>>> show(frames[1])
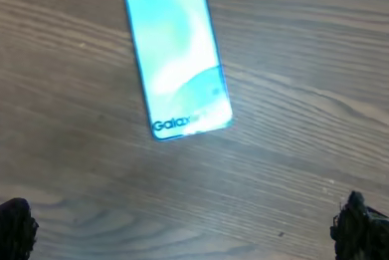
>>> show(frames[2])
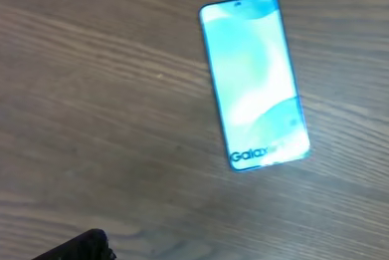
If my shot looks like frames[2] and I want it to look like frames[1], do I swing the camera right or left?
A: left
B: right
B: right
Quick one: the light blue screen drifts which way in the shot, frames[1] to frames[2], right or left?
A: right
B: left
A: right
